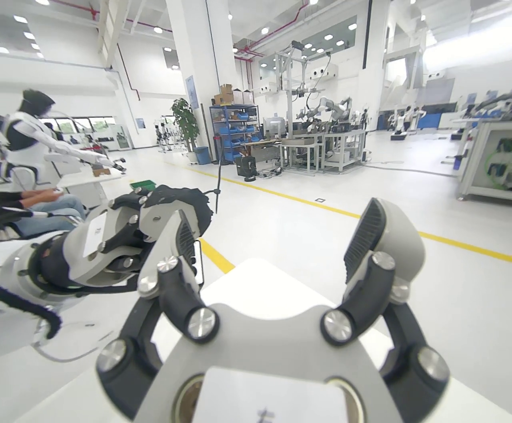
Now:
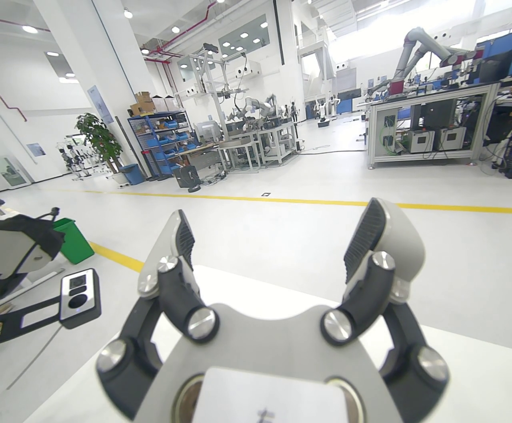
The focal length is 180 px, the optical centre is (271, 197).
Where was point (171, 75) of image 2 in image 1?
[250, 72]
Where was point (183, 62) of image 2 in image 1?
[264, 61]
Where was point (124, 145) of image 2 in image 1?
[202, 129]
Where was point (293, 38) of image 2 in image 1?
[382, 41]
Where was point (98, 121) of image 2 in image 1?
[187, 106]
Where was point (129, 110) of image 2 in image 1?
[212, 99]
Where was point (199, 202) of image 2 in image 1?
[252, 192]
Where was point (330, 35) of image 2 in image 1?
[429, 39]
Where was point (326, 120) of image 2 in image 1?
[402, 133]
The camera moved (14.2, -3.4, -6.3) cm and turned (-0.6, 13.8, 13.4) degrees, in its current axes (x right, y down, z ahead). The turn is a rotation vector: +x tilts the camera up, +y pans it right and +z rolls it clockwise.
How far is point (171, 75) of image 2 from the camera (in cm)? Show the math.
Match in image 1: (250, 72)
Lens distortion: small
Corrected for the turn = (250, 72) rotated by (0.6, -13.8, -13.4) degrees = (172, 73)
Parallax in y = 73 - 75 = -2 px, too small to triangulate
Depth ≈ 652.7 cm
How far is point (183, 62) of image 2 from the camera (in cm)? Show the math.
Match in image 1: (264, 61)
Lens distortion: small
Corrected for the turn = (264, 61) rotated by (0.6, -13.8, -13.4) degrees = (185, 60)
Parallax in x = 185 - 183 = 2 px, too small to triangulate
Depth ≈ 640.4 cm
